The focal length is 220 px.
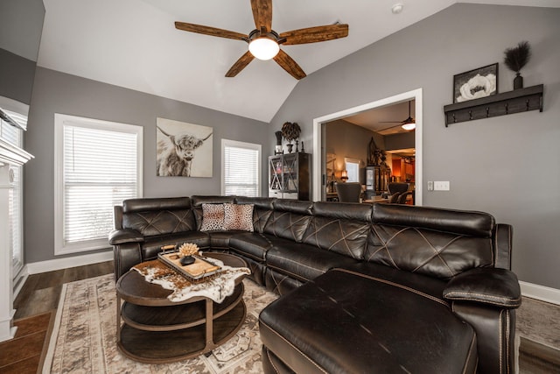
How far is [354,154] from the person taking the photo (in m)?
6.93

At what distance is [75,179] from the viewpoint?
131 inches

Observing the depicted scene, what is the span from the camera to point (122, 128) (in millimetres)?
3666

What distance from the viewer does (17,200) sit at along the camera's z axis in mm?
2764

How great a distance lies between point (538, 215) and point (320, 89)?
3.62m

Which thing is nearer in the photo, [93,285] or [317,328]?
[317,328]

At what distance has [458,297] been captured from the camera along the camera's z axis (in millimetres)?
1201

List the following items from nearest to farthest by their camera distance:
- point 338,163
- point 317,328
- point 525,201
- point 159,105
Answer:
point 317,328 → point 525,201 → point 159,105 → point 338,163

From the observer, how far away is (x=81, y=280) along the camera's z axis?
9.16ft

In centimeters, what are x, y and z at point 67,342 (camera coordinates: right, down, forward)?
(-159, 117, 166)

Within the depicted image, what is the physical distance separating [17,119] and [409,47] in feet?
15.3

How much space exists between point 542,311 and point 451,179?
1493mm

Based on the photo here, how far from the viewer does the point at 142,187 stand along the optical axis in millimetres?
3889

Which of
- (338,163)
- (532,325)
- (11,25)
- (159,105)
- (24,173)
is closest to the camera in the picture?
(11,25)

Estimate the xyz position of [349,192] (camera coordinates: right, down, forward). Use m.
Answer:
(1.34, 0.10, 4.29)

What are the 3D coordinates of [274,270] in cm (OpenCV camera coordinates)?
(-6, 90, 240)

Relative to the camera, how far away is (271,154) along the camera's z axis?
18.6ft

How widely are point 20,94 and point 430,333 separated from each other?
3.46 m

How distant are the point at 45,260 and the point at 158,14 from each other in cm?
374

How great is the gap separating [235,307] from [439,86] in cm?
361

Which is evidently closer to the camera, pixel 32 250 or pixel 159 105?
pixel 32 250

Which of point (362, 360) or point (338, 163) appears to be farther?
point (338, 163)

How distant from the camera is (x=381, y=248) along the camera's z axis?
80.4 inches
